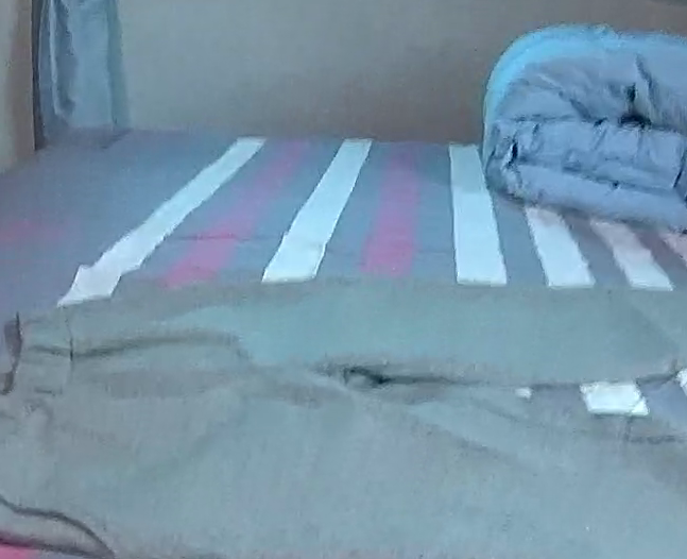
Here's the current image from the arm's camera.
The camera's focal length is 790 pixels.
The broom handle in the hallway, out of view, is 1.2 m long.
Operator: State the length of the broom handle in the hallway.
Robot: 1.2 m
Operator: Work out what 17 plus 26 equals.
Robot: 43
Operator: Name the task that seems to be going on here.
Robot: Probably folding pants
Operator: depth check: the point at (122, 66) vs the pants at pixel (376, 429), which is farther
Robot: It's the point at (122, 66).
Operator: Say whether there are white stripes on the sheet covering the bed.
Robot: Yes, the sheet has white stripes.
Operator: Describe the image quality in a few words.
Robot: Soft, grainy and a bit dim
